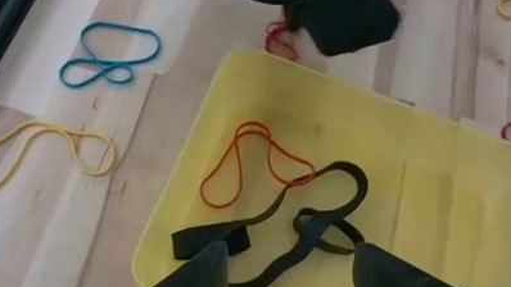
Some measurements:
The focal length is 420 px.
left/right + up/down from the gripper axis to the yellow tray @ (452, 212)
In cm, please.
The gripper should go 15.5 cm right and 8.2 cm down.
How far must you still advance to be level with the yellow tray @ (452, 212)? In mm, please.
About 225 mm.
